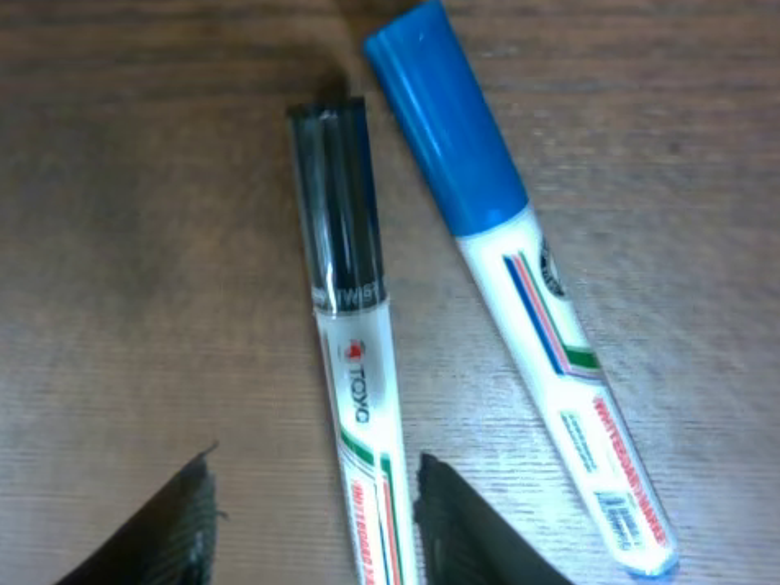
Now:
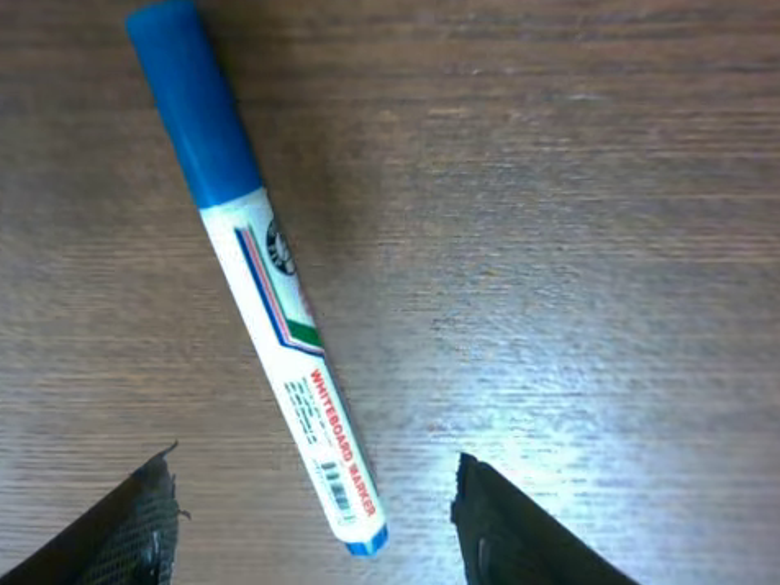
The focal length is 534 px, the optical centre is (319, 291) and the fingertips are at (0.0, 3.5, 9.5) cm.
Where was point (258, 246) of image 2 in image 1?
[529, 269]
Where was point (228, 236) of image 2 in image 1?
[497, 262]
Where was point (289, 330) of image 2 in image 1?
[566, 357]
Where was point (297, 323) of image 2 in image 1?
[574, 349]
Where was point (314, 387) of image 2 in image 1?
[596, 416]
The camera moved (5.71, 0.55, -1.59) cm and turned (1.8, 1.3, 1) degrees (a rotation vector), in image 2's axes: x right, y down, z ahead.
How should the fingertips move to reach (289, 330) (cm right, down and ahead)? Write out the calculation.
In image 1: (566, 357)
Lens distortion: small
With the camera's turn undone = (566, 357) rotated by (-1.8, -1.3, -1) degrees = (554, 369)
Shift in x = 554 - 289 = 265 px
Pixels from centre = 554 - 319 = 235 px
Depth = (focal length * move right - pixels from centre * move ahead) / shift = (534 * 5.71 - 235 * (-1.59)) / 265 = (3049.14 - (-373.65)) / 265 = 3422.79 / 265 = 12.9 cm
Right of the camera = (x - centre x) * depth / focal length = (289 - 319) * 12.9 / 534 = -0.7 cm
Down from the camera = (y - centre y) * depth / focal length = (330 - 291) * 12.9 / 534 = 0.9 cm
Offset = (right, down, depth) - fingertips = (-0.7, 0.9, 12.9) - (0.0, 3.5, 9.5) = (-0.7, -2.6, 3.4) cm
Is that point where the fingertips would close? no
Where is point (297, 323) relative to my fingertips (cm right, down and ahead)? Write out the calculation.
In image 1: (574, 349)
Lens distortion: small
With the camera's turn undone = (574, 349) rotated by (-1.8, -1.3, -1) degrees = (561, 361)
Shift in x = 561 - 297 = 264 px
Pixels from centre = 561 - 319 = 242 px
Depth = (focal length * move right - pixels from centre * move ahead) / shift = (534 * 5.71 - 242 * (-1.59)) / 264 = (3049.14 - (-384.78)) / 264 = 3433.92 / 264 = 13.0 cm
Right of the camera = (x - centre x) * depth / focal length = (297 - 319) * 13.0 / 534 = -0.5 cm
Down from the camera = (y - centre y) * depth / focal length = (323 - 291) * 13.0 / 534 = 0.8 cm
Offset = (right, down, depth) - fingertips = (-0.5, 0.8, 13.0) - (0.0, 3.5, 9.5) = (-0.5, -2.7, 3.5) cm
Is that point where the fingertips would close? no
